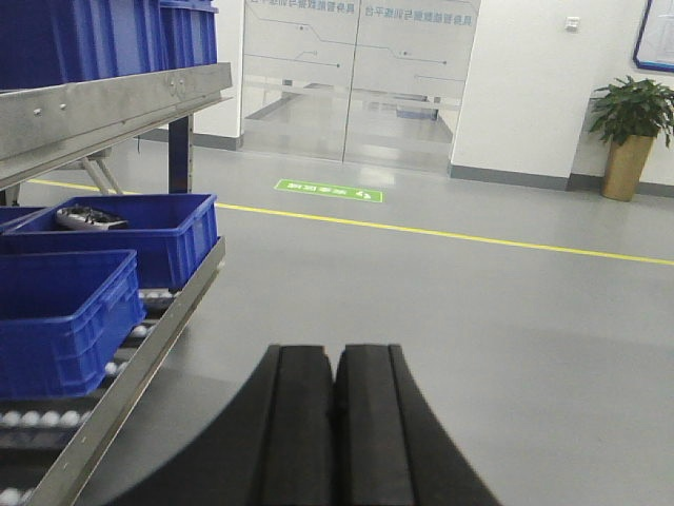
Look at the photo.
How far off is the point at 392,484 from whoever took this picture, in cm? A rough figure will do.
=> 8 centimeters
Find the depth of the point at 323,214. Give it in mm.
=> 3100 millimeters
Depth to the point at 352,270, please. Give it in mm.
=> 2393 millimeters
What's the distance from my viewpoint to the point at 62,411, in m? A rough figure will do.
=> 0.90 meters
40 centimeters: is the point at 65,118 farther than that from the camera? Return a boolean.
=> true
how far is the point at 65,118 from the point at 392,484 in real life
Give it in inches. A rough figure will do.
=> 30 inches
